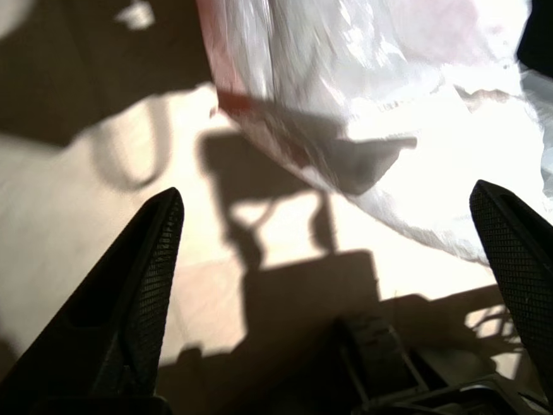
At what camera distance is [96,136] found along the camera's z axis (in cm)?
41.4

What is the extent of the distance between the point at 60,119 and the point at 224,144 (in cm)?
15.7

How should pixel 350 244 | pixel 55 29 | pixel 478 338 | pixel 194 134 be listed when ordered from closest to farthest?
pixel 55 29
pixel 194 134
pixel 350 244
pixel 478 338

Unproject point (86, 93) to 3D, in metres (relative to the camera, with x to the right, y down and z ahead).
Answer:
(-0.177, -0.106, 0.395)

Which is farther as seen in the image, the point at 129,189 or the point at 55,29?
the point at 129,189

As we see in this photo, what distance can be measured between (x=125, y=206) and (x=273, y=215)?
16.7 cm

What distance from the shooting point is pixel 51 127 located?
0.401 m

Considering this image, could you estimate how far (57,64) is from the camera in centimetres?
37.9

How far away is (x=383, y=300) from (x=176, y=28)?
17.55 inches

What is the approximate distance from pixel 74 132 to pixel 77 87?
0.043 m

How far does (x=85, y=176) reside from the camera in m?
0.429

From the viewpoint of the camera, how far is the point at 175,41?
39.3 centimetres

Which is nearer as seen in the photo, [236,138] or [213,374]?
[236,138]

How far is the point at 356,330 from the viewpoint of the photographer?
0.529 m

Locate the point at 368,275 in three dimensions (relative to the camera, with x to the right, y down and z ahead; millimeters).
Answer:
(129, 94, 573)

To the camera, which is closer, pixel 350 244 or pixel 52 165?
pixel 52 165

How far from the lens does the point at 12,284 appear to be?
46.5 centimetres

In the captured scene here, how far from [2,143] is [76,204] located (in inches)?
3.40

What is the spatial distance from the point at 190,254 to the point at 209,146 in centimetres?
13.7

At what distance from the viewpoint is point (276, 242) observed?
517 millimetres

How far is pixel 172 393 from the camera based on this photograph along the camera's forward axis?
0.595m

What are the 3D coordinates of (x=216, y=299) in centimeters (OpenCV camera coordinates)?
(-7.7, 12.0, 53.8)

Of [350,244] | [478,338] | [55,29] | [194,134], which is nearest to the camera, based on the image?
[55,29]
